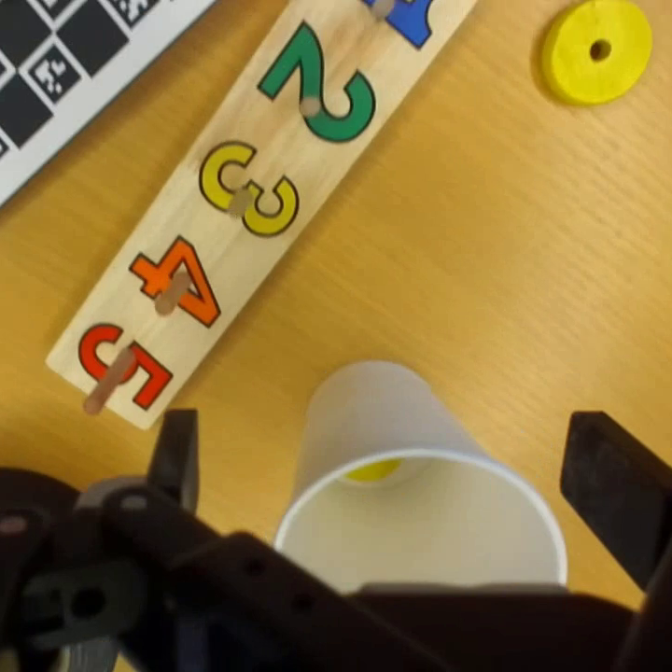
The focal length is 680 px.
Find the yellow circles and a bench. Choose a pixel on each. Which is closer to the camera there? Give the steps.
Yellow circles: at (600, 74), depth: about 25.2 cm
Bench: at (494, 279), depth: about 28.8 cm
Comparison: 25.2 < 28.8
Closer: yellow circles
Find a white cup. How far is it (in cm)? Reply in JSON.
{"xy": [374, 410], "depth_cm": 23.2}
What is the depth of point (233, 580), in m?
0.09
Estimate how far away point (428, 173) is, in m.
0.28
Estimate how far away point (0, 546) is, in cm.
10.1
